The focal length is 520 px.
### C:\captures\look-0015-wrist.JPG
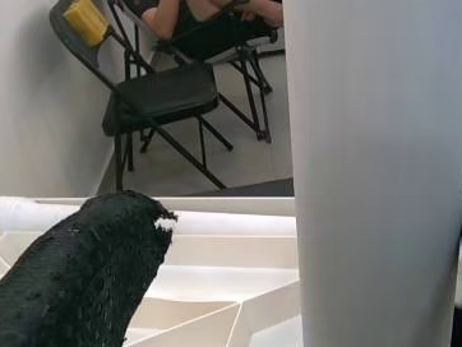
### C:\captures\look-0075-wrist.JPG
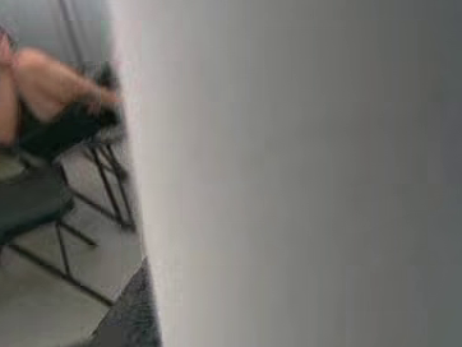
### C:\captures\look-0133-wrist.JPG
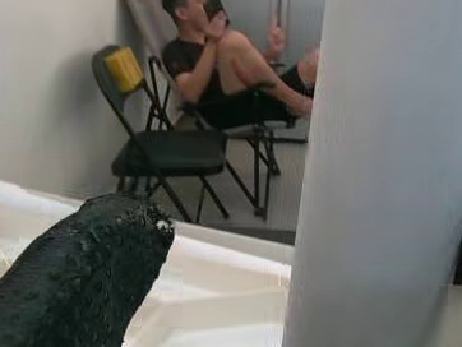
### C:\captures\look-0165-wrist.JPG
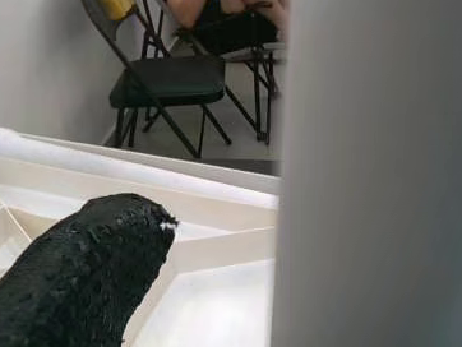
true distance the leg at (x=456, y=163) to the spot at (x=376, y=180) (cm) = 0.8
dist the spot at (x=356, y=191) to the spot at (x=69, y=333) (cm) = 4.0
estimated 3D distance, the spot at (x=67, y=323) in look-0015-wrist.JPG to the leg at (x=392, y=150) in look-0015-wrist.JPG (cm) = 5.2
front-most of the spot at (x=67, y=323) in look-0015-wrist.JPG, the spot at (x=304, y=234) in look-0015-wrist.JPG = spot at (x=67, y=323) in look-0015-wrist.JPG
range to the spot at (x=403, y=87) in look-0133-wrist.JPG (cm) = 7.5
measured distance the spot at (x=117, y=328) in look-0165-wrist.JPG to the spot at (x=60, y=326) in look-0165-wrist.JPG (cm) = 1.5
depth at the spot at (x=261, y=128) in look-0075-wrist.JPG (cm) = 4.5
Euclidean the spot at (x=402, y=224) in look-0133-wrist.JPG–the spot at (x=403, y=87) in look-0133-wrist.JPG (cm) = 2.2
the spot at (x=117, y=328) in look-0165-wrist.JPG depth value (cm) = 7.9
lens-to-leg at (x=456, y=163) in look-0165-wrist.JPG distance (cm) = 5.0
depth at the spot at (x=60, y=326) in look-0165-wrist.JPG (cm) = 6.5
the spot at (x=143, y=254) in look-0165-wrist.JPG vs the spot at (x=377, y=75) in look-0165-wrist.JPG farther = spot at (x=143, y=254) in look-0165-wrist.JPG
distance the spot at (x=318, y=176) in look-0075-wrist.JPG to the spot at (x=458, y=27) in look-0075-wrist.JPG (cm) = 1.7
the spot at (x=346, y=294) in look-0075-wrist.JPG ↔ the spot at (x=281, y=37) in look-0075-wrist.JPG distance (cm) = 2.5
